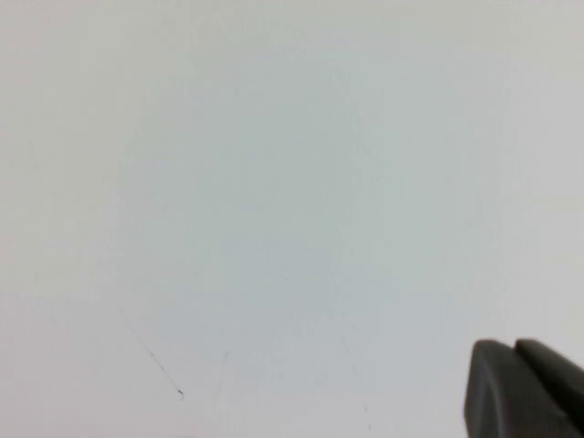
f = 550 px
Q: I'd like the distance from the camera to the point at (218, 266).
[1] 34cm
[2] 16cm
[3] 23cm
A: 1
Q: What's the camera's distance to the point at (128, 305)?
[1] 23cm
[2] 34cm
A: 2
Q: Say the depth of the point at (107, 289).
[1] 35cm
[2] 22cm
A: 1
Q: Based on this photo, what's the distance between the point at (20, 20) and the point at (218, 266)?
[1] 19cm
[2] 40cm
A: 1
